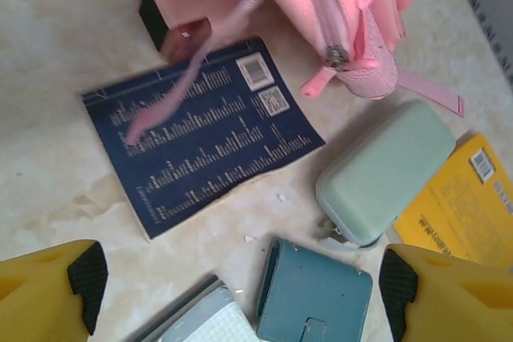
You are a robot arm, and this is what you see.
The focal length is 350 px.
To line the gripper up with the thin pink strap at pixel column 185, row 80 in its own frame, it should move 2 inches left and 1 inch down.
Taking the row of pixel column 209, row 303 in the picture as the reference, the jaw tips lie above it.
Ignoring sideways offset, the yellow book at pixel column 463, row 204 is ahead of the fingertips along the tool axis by 10 inches.
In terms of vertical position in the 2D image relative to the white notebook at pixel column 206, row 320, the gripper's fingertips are further up.
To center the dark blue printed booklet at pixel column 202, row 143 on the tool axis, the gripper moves 1 inch left and 3 inches down.
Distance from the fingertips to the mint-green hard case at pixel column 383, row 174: 11 inches.
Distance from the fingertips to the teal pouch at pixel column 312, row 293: 10 inches.
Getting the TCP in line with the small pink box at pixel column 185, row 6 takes 2 inches left and 2 inches up.
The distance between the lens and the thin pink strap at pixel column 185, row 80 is 12 inches.
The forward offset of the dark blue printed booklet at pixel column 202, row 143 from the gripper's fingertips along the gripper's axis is 8 inches.
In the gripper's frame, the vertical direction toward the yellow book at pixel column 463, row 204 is down.
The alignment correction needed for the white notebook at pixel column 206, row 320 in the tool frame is 1 inch left and 7 inches down.
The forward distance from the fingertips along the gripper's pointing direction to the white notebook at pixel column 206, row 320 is 4 inches.
